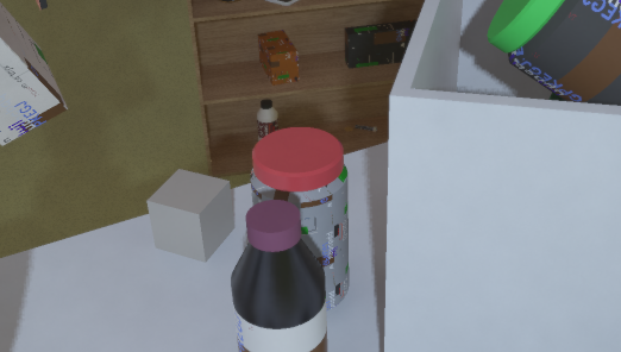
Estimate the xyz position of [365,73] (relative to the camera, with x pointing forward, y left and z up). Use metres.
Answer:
(1.947, -0.130, 0.243)

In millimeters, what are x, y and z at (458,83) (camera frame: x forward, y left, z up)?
(711, -126, 79)

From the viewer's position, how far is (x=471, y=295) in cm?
45.7

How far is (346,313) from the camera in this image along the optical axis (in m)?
0.590

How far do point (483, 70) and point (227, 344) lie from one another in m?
0.317

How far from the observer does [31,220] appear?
186.5cm

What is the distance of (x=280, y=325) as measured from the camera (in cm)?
45.6

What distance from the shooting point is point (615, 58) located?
0.454 m

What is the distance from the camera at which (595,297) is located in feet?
1.433

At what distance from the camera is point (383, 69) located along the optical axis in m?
1.958

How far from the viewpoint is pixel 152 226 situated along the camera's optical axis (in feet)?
2.114
